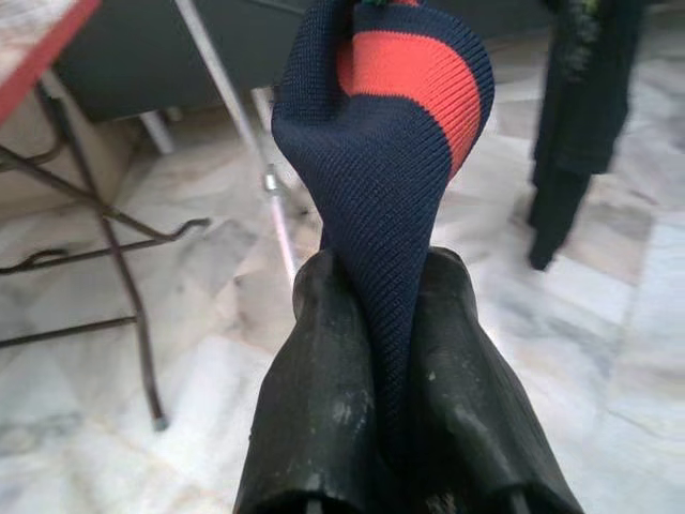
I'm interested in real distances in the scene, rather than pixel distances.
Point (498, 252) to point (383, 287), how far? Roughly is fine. 1.01 metres.
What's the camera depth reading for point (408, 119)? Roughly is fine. 0.07 metres.
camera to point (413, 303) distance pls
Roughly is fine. 0.07 metres.
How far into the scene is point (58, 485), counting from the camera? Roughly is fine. 0.83 metres.
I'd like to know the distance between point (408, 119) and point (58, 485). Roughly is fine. 1.05 metres.
